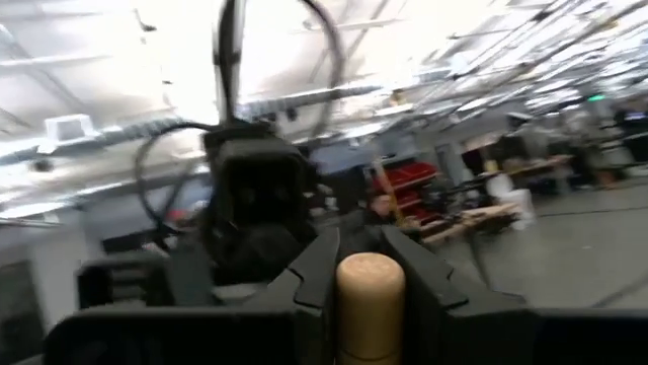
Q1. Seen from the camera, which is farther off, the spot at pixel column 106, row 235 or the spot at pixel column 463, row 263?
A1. the spot at pixel column 106, row 235

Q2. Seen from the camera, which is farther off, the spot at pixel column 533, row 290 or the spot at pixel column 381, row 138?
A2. the spot at pixel column 381, row 138

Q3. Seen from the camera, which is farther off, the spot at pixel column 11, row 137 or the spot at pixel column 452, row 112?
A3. the spot at pixel column 452, row 112

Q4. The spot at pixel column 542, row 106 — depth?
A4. 5.22 meters

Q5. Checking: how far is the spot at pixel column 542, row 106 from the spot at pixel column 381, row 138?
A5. 2.61 meters

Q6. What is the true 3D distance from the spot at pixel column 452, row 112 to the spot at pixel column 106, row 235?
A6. 5.78 meters

